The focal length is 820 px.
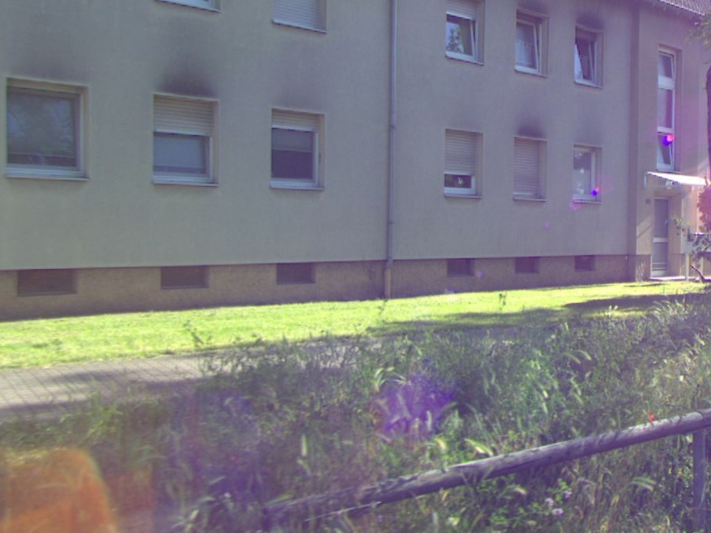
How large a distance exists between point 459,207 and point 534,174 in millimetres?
2579

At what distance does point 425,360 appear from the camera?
7122 mm

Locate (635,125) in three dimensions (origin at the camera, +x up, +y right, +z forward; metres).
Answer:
(3.46, 7.11, 20.02)

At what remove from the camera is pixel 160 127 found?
13.9 m

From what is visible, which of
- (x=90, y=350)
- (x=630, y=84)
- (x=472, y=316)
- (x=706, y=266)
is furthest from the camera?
(x=706, y=266)

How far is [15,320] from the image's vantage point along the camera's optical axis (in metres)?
11.9

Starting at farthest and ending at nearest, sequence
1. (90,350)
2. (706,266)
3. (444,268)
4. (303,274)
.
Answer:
(706,266), (444,268), (303,274), (90,350)

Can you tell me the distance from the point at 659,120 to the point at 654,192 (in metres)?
1.83

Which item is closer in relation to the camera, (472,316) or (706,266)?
(472,316)

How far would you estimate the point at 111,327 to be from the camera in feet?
35.8

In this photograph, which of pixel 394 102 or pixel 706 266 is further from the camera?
pixel 706 266

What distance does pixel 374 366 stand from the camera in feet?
23.3

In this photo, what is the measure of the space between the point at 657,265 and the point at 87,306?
46.9 feet

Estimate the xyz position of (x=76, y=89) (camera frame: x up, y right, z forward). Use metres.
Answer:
(2.56, -4.04, 13.17)

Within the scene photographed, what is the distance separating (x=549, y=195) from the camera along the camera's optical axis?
18.5 metres

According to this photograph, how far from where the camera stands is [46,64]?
1273 cm

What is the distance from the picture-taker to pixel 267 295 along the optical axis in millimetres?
14864

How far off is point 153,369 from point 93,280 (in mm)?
5387

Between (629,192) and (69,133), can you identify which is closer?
(69,133)

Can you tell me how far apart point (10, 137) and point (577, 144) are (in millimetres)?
12146

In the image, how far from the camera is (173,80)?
13707 mm

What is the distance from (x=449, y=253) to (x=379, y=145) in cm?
270

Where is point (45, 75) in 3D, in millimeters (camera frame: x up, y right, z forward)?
(2629, -4309, 12730)
